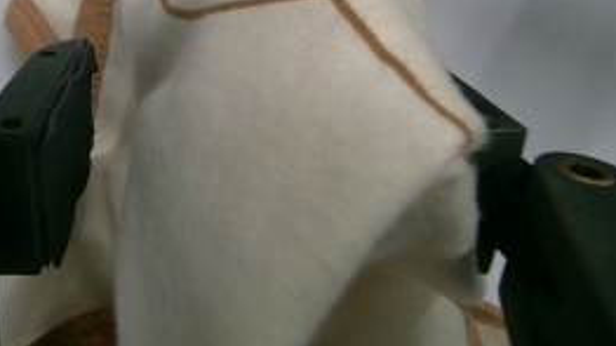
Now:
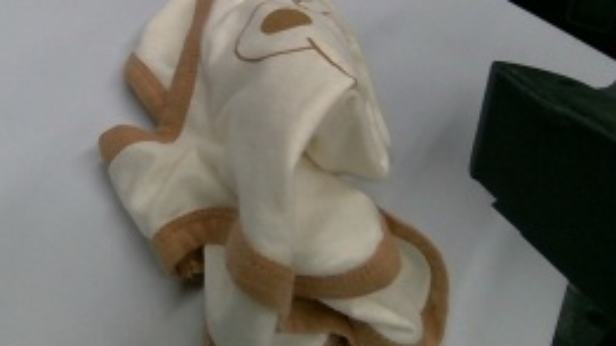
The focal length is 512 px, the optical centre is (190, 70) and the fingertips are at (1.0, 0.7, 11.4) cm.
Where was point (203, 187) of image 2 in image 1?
[106, 267]
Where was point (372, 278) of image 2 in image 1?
out of view
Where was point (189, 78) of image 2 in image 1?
[99, 27]
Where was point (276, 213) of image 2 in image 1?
out of view
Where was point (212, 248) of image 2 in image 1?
out of view
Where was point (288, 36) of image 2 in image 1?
out of view
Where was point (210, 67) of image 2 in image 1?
[125, 10]
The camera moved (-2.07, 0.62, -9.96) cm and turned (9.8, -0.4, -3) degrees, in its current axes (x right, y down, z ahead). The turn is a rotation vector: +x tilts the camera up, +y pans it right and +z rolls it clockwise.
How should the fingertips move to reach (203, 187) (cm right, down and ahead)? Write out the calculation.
Match in image 1: (106, 267)
Lens distortion: small
Corrected for the turn = (106, 267) rotated by (-9.8, 0.4, 3) degrees = (89, 370)
Parallax in y = 370 - 187 = 183 px
Pixels from centre = 370 - 70 = 300 px
Depth = (focal length * move down - pixels from centre * move ahead) / parallax = (512 * 0.62 - 300 * (-9.96)) / 183 = (317.44 - (-2988)) / 183 = 3305.44 / 183 = 18.1 cm
Right of the camera = (x - centre x) * depth / focal length = (203 - 190) * 18.1 / 512 = 0.5 cm
Down from the camera = (y - centre y) * depth / focal length = (187 - 70) * 18.1 / 512 = 4.1 cm
From the fingertips = (right, down, depth) - fingertips = (0.5, 4.1, 18.1) - (1.0, 0.7, 11.4) = (-0.5, 3.4, 6.7) cm
Would closing now pinch that exact spot? no
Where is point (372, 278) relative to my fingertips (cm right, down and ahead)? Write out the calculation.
Match in image 1: out of view, so can't triangulate
Depth ~ 16.4 cm
Right of the camera = (x - centre x) * depth / focal length = (372 - 190) * 16.4 / 512 = 5.8 cm
Down from the camera = (y - centre y) * depth / focal length = (278 - 70) * 16.4 / 512 = 6.7 cm
From the fingertips = (right, down, depth) - fingertips = (5.8, 6.7, 16.4) - (1.0, 0.7, 11.4) = (4.8, 6.0, 5.0) cm
Would closing now pinch that exact spot? no
